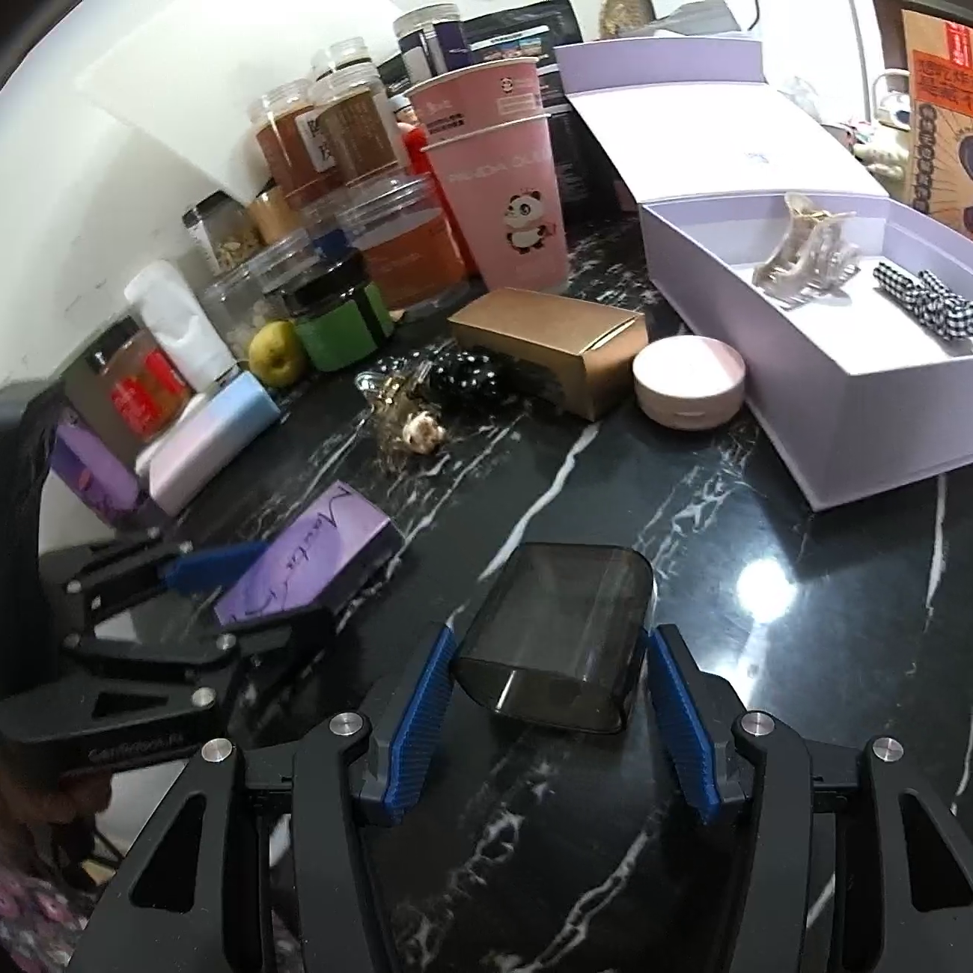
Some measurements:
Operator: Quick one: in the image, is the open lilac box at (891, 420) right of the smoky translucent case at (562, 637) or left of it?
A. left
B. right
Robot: B
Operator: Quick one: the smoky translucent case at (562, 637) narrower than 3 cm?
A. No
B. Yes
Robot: A
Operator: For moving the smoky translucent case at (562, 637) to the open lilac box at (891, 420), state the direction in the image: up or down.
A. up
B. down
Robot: A
